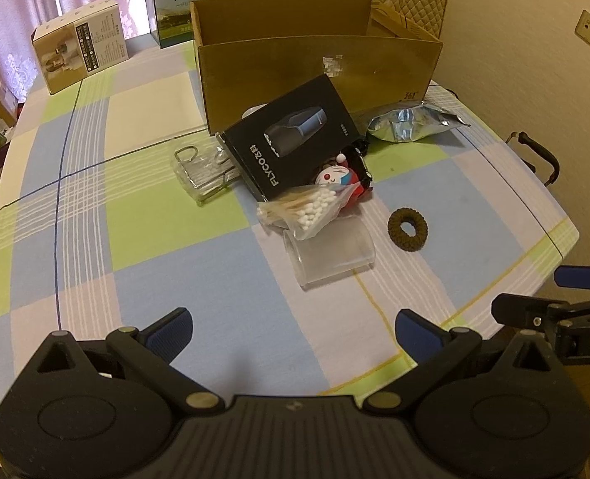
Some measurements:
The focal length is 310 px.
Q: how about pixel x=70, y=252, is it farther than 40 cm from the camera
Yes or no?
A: No
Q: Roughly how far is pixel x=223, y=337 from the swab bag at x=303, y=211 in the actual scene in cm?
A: Around 12.5 cm.
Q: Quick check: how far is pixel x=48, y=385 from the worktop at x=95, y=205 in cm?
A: roughly 31.8 cm
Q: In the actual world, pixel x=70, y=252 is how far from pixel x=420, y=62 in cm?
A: Best guess: 50.6 cm.
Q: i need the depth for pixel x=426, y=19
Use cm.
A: 78.8 cm or so.
